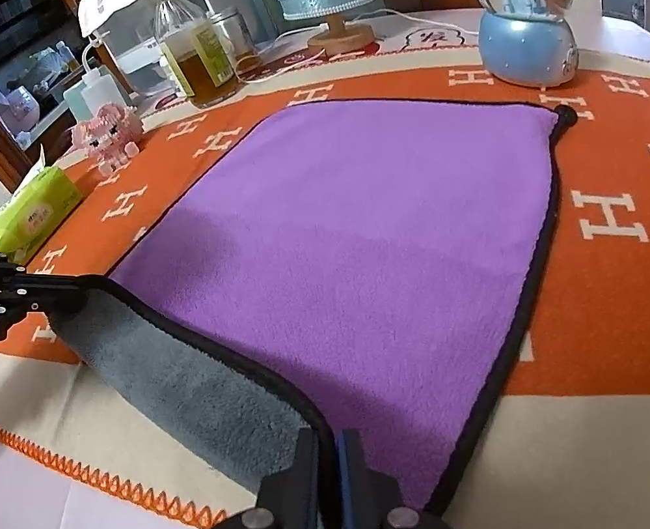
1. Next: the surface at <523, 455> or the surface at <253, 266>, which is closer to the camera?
the surface at <523, 455>
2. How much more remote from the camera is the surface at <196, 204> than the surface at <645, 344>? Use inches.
about 6.9 inches
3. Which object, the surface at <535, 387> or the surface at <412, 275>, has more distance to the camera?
the surface at <412, 275>
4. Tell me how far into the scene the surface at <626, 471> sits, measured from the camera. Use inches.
about 4.4 inches
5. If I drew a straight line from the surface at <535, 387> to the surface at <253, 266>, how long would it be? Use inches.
about 6.9 inches
